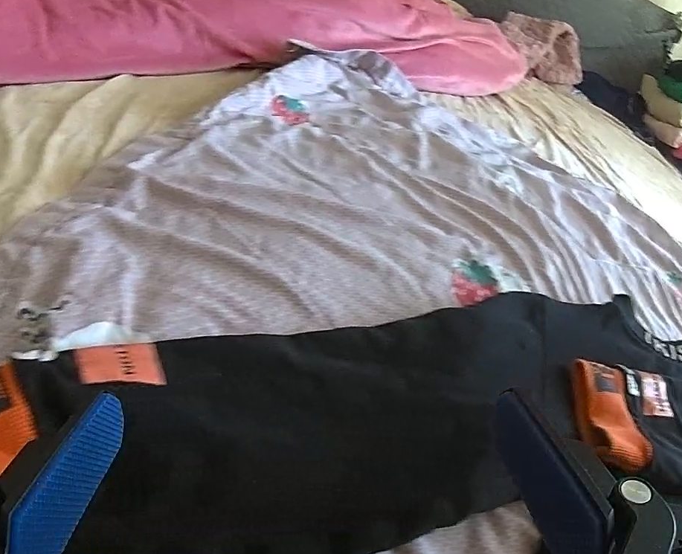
So how far is the pink duvet at pixel (x=97, y=11) from the lilac strawberry sheet at pixel (x=306, y=212)?
A. 24.5 cm
B. 12.6 cm
C. 6.5 cm
D. 47.5 cm
D
Measure point (x=124, y=123) to point (x=91, y=158), straight line.
A. 3.6 cm
B. 1.7 cm
C. 7.8 cm
C
The pink duvet at pixel (x=97, y=11): how much farther than the lilac strawberry sheet at pixel (x=306, y=212)?
A. 14.2 cm
B. 27.2 cm
A
Distance of point (x=31, y=544) from the lens?
A. 9.8 cm
B. 5.8 cm
B
Quick one: point (x=128, y=317) nearer the lens than point (x=91, y=158)?
A. Yes
B. No
A
